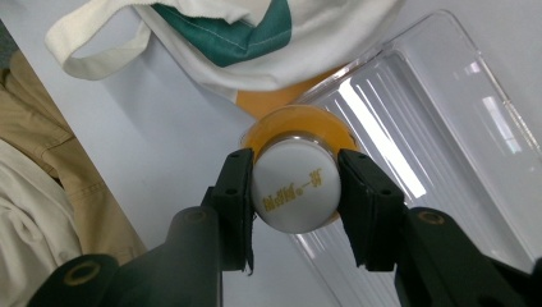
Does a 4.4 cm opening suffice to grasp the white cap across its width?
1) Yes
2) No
1
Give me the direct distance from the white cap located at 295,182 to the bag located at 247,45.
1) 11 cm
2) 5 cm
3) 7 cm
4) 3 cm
1
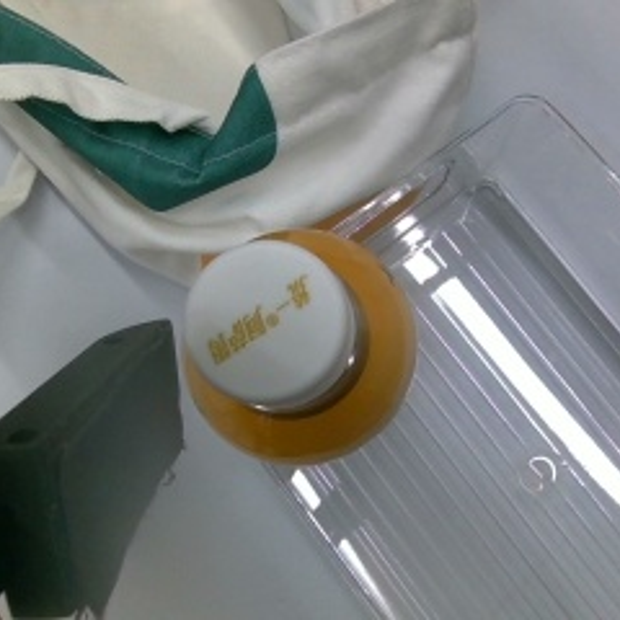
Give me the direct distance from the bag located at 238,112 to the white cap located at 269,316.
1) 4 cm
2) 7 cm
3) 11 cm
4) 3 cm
3
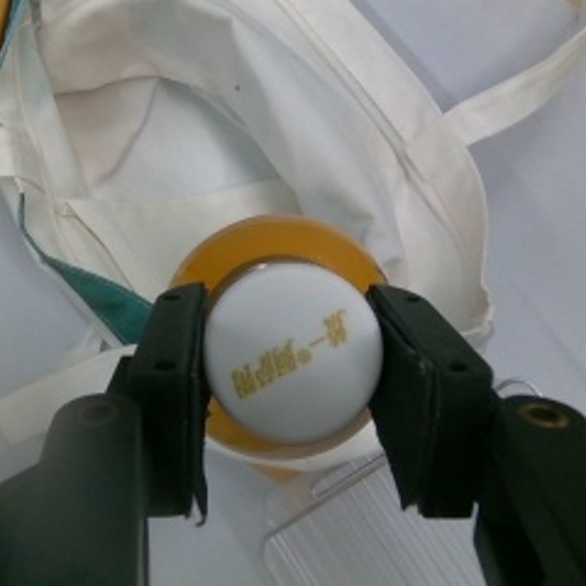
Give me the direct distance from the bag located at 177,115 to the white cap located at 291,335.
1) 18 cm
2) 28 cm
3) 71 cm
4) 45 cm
2
